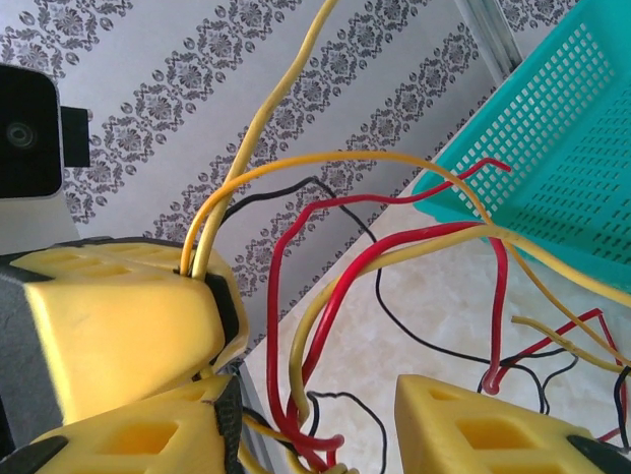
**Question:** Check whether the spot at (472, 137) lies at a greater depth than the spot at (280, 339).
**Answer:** no

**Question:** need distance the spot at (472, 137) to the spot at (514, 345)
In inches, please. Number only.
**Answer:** 8.9

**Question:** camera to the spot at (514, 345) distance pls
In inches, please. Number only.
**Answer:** 14.5

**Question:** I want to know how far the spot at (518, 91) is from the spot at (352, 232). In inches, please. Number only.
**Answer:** 13.7

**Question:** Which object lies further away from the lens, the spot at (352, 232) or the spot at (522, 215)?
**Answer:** spot at (352, 232)

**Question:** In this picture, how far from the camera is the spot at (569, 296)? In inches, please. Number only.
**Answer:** 14.4

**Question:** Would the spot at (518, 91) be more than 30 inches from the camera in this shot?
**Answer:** no

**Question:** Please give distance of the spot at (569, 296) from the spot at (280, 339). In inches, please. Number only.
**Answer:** 15.4

